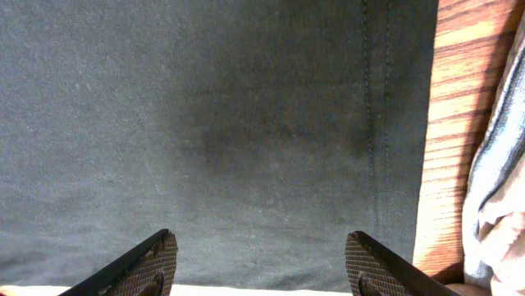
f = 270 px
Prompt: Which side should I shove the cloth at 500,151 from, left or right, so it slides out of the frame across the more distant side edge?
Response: right

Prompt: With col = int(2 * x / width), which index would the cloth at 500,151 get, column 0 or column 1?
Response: column 1

